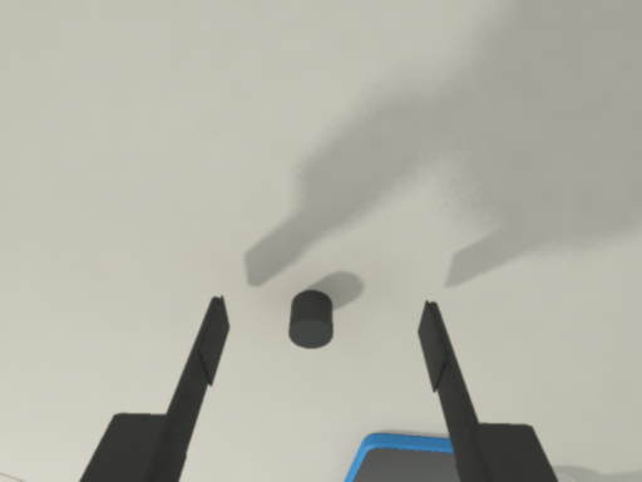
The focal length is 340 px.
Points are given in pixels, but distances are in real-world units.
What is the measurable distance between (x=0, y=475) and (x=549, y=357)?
36.3 cm

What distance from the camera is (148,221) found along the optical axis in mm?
121

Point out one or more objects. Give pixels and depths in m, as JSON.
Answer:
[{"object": "cap", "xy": [311, 319], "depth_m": 0.126}]

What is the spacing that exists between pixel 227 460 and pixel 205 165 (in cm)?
21.0

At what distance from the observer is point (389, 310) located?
0.146 metres

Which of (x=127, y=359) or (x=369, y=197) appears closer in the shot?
(x=369, y=197)

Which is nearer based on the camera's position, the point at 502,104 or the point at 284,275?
the point at 502,104

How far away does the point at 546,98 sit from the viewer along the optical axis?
0.097 metres

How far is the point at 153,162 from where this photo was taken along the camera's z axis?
0.108 m

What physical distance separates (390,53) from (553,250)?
9.4 cm

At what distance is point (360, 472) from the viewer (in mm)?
220

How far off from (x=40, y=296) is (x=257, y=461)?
0.169 meters

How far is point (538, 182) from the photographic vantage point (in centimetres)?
11.2

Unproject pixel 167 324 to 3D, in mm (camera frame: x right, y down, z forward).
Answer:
(-68, 37, 152)

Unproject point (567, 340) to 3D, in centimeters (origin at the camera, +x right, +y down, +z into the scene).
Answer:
(11.3, 4.6, 15.7)

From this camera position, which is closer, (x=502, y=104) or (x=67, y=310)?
(x=502, y=104)

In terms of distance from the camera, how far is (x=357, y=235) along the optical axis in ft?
0.406

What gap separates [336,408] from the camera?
191 mm
